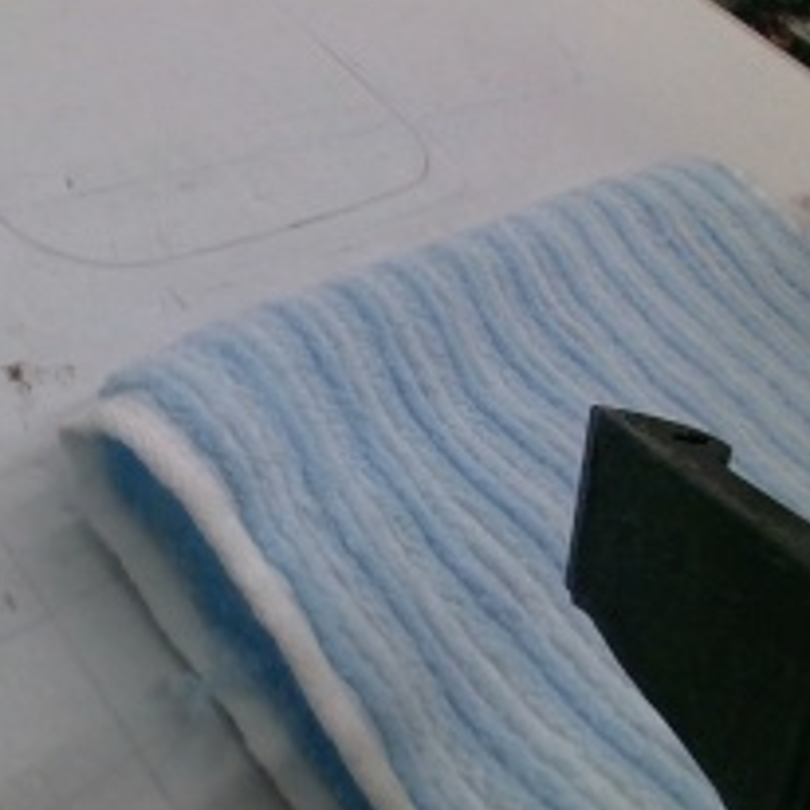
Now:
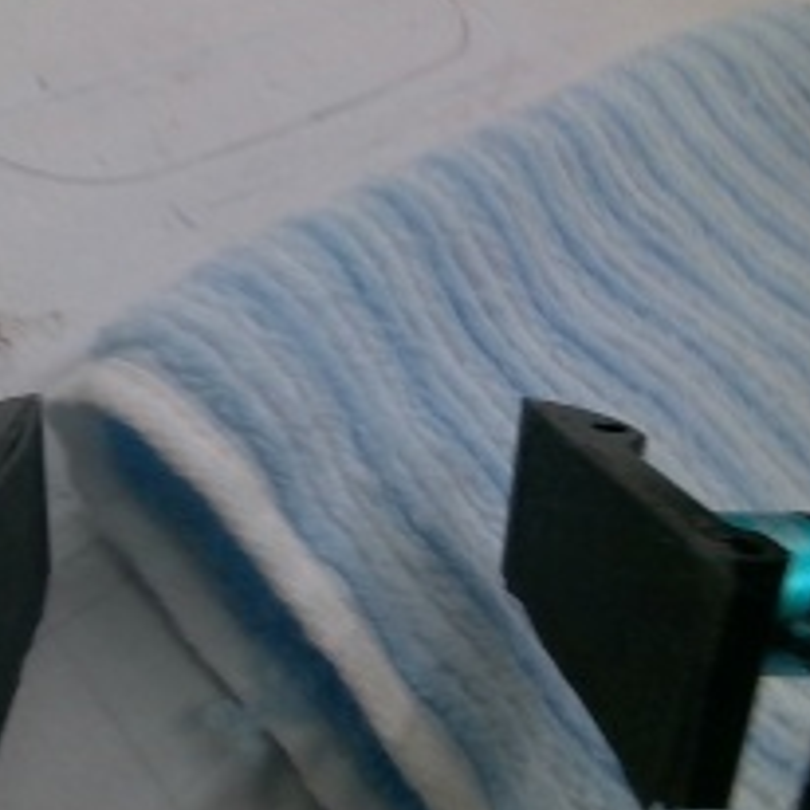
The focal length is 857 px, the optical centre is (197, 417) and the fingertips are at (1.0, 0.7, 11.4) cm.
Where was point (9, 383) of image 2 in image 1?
[28, 417]
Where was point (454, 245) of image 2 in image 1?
[398, 335]
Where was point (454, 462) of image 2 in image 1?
[385, 504]
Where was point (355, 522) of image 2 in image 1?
[299, 538]
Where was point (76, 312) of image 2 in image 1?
[86, 367]
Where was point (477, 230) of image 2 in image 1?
[419, 324]
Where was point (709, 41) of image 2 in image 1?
[632, 187]
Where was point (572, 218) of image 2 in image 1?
[501, 322]
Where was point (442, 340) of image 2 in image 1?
[382, 408]
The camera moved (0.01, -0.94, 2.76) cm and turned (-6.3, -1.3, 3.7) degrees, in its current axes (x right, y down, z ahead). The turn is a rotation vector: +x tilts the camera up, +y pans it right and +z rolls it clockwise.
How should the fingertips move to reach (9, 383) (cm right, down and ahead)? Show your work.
In image 1: (28, 417)
Lens distortion: small
Without the rotation = (28, 417) rotated by (6.3, 1.3, -3.7) degrees = (45, 333)
Parallax in y = 333 - 383 = -50 px
Pixels from centre = 333 - 417 = -84 px
Depth = (focal length * move down - pixels from centre * move ahead) / parallax = (857 * (-0.94) - (-84) * 2.76) / (-50) = (-805.58 - (-231.84)) / (-50) = -573.74 / (-50) = 11.5 cm
Right of the camera = (x - centre x) * depth / focal length = (9 - 197) * 11.5 / 857 = -2.5 cm
Down from the camera = (y - centre y) * depth / focal length = (383 - 417) * 11.5 / 857 = -0.5 cm
From the fingertips = (right, down, depth) - fingertips = (-2.5, -0.5, 11.5) - (1.0, 0.7, 11.4) = (-3.5, -1.2, 0.1) cm
Between the fingers? maybe
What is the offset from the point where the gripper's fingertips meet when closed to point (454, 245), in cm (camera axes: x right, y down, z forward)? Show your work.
In image 1: (398, 335)
Lens distortion: small
Without the rotation = (398, 335) rotated by (6.3, 1.3, -3.7) degrees = (413, 224)
Parallax in x = 413 - 454 = -41 px
Pixels from centre = 413 - 197 = 216 px
Depth = (focal length * move right - pixels from centre * move ahead) / parallax = (857 * 0.01 - 216 * 2.76) / (-41) = (8.57 - 596.16) / (-41) = -587.59 / (-41) = 14.3 cm
Right of the camera = (x - centre x) * depth / focal length = (454 - 197) * 14.3 / 857 = 4.3 cm
Down from the camera = (y - centre y) * depth / focal length = (245 - 417) * 14.3 / 857 = -2.9 cm
From the fingertips = (right, down, depth) - fingertips = (4.3, -2.9, 14.3) - (1.0, 0.7, 11.4) = (3.3, -3.6, 2.9) cm
Between the fingers? no
